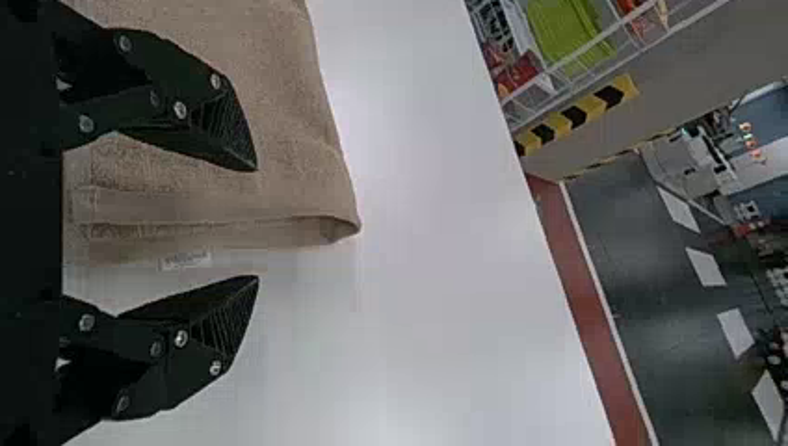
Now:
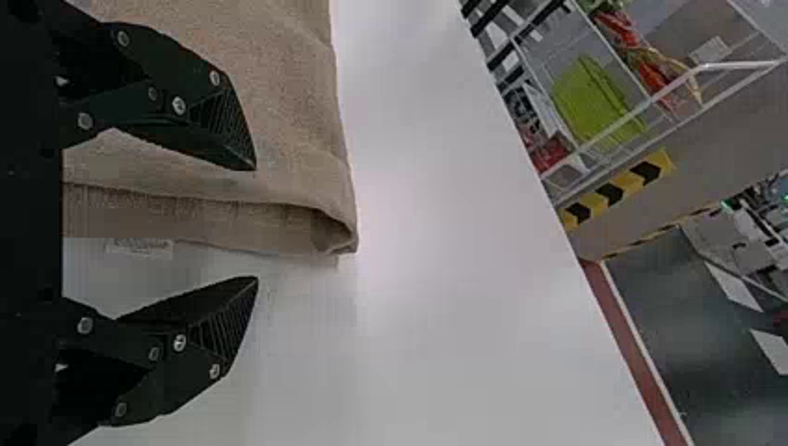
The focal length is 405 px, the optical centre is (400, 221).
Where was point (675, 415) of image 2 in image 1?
[609, 318]
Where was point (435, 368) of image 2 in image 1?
[393, 247]
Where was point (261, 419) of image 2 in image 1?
[262, 269]
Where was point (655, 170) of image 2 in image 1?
[617, 94]
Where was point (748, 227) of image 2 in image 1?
[701, 154]
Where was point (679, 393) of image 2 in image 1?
[616, 300]
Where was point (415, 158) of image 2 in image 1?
[381, 75]
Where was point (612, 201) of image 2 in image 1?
[575, 124]
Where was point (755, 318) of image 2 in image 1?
[693, 238]
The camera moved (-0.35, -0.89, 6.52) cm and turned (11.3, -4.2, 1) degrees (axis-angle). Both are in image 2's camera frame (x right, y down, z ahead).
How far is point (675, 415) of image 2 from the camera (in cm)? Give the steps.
In image 1: (609, 318)
Lens distortion: small
Without the rotation = (609, 318) rotated by (-11.3, 4.2, -1) degrees = (668, 410)
Shift in x = 668 - 675 = -7 px, too small to triangulate
Depth ≈ 249.5 cm
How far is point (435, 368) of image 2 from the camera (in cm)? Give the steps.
In image 1: (393, 247)
Lens distortion: small
Without the rotation = (393, 247) rotated by (-11.3, 4.2, -1) degrees = (424, 329)
Shift in y = 329 - 368 = -39 px
Pixels from centre = 329 - 221 = 108 px
Depth = (focal length · move down - pixels from centre · move ahead) / shift = (405 · (-0.89) - 108 · 6.52) / (-39) = (-360.45 - 704.16) / (-39) = -1064.61 / (-39) = 27.3 cm
